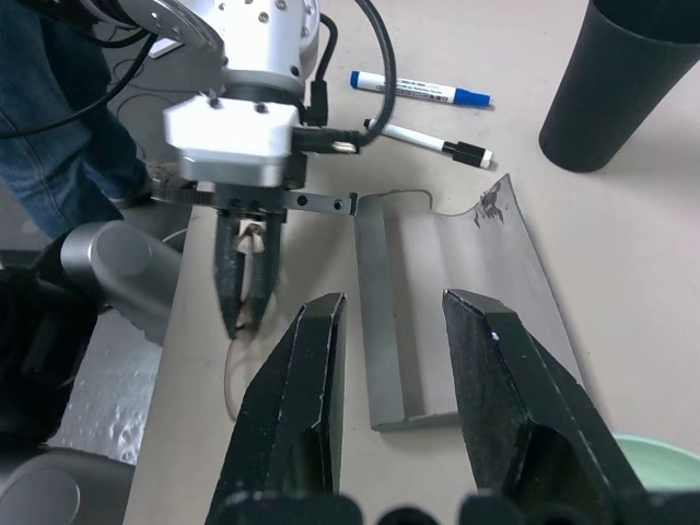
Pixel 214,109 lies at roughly 20 centimetres from the camera.
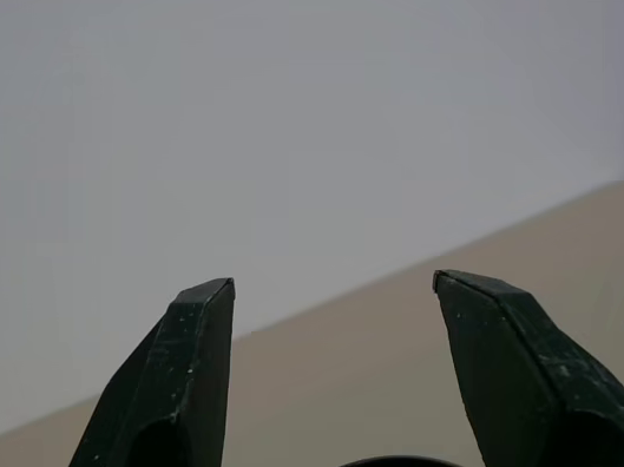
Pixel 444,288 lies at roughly 10 centimetres from the camera.
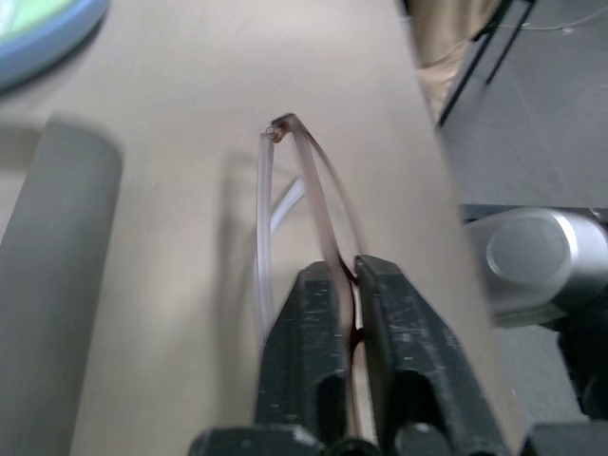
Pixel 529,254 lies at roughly 29 centimetres from the camera.
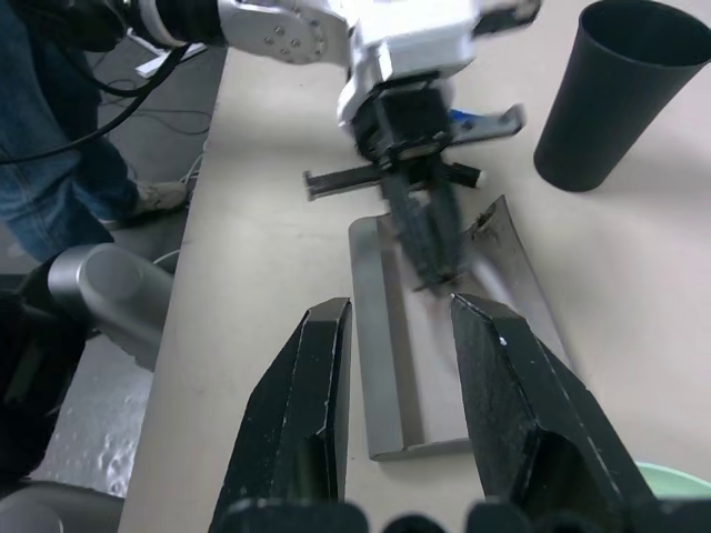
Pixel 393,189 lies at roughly 22 centimetres from the camera.
